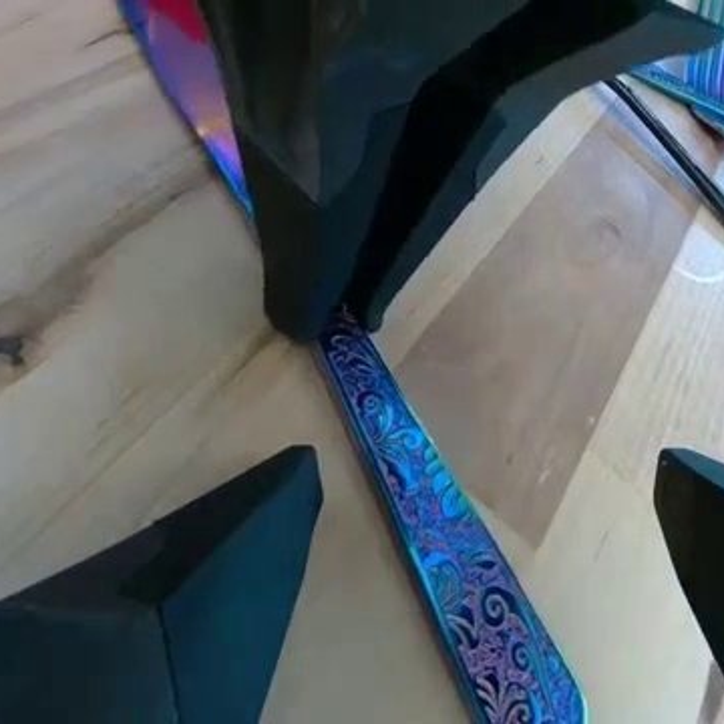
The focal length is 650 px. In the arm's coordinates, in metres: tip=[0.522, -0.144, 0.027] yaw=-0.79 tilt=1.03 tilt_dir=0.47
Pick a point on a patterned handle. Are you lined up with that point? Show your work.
Patterned handle: at (427, 501)
Spot straight below the gripper: (441, 503)
Error right in the picture ≈ -0.003 m
Error up in the picture ≈ 0.000 m
Picture right, in the arm's axes = (cos(yaw), sin(yaw)) = (cos(-0.79), sin(-0.79)) = (0.704, -0.710)
Picture up, in the arm's axes = (-sin(yaw), cos(yaw)) = (0.710, 0.704)
Move = error right × picture right + error up × picture up = -0.003 × (0.704, -0.710) + 0.000 × (0.710, 0.704) = (-0.002, 0.002) m
Goal = tip + move = (0.522, -0.144) + (-0.002, 0.002) = (0.520, -0.142) m
Length of the move = √((-0.002)² + 0.002²) = 0.003 m
Lined up (within 0.02 m)? 0.003 < 0.02, so yes
